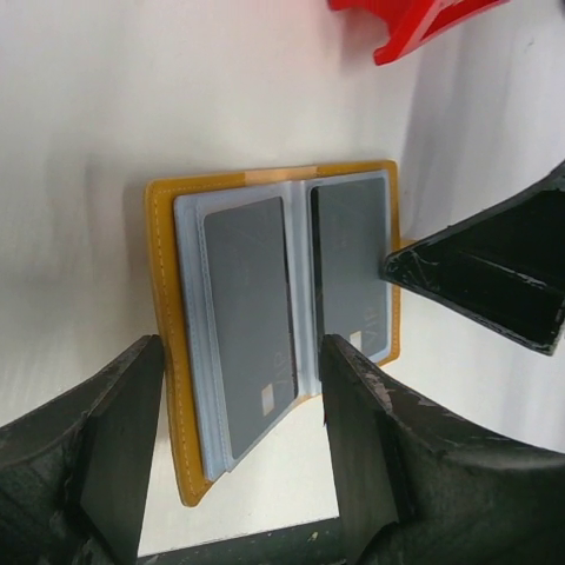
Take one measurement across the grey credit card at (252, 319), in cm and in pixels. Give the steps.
Actual span: about 8.4 cm
Opposite edges: (242, 206), (263, 434)
Apparent span = sqrt((263 - 242)^2 + (434 - 206)^2) = 229 px
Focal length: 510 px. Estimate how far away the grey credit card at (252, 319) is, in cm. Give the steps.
Depth = focal length * actual span / apparent span = 510 * 8.4 / 229 = 18.7 cm
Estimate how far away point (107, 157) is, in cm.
16.0
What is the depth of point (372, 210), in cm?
23.9
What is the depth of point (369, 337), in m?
0.245
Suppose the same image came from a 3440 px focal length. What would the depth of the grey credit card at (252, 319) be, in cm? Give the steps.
Depth = focal length * actual span / apparent span = 3440 * 8.4 / 229 = 126.2 cm
